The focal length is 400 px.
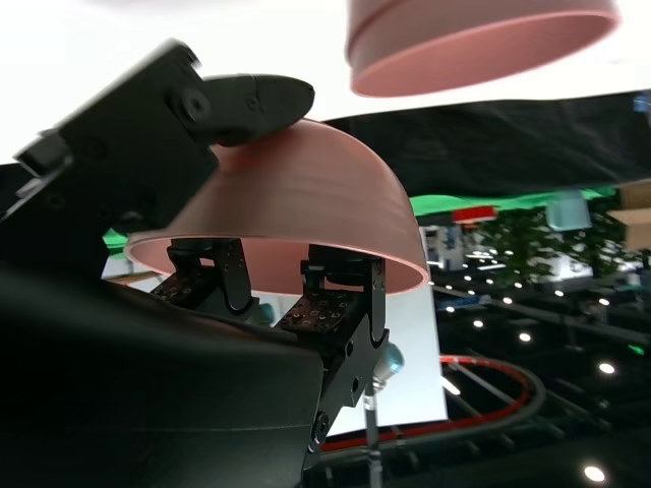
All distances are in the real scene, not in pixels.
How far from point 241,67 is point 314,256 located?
10.01 inches

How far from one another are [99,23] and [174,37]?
4.5 centimetres

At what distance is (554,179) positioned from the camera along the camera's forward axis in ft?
2.86

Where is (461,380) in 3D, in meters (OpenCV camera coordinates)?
(1.779, 1.794, 5.351)

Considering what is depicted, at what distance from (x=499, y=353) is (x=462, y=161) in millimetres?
5058

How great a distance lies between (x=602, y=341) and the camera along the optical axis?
4530 mm

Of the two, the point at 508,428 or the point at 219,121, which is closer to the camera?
the point at 219,121

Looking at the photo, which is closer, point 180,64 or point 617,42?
point 180,64

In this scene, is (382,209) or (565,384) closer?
(382,209)

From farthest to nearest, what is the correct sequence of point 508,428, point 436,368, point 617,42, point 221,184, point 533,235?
point 508,428
point 533,235
point 436,368
point 617,42
point 221,184

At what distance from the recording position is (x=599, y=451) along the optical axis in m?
3.36

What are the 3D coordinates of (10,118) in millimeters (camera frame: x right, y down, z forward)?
(-278, -112, 346)

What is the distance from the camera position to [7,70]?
0.27m

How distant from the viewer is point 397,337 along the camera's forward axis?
2069 millimetres

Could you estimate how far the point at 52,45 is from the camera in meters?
0.25

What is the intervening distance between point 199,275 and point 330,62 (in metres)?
0.28

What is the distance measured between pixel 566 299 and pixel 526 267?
5.852 ft

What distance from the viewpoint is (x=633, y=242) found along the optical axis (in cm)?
194.9

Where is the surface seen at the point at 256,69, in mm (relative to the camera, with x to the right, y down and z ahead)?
(-60, -148, 333)

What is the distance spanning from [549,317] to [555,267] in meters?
1.47

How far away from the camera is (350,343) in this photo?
11.6 cm

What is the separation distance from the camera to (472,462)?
3779mm

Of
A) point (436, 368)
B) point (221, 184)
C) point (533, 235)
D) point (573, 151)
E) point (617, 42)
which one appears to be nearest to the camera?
point (221, 184)
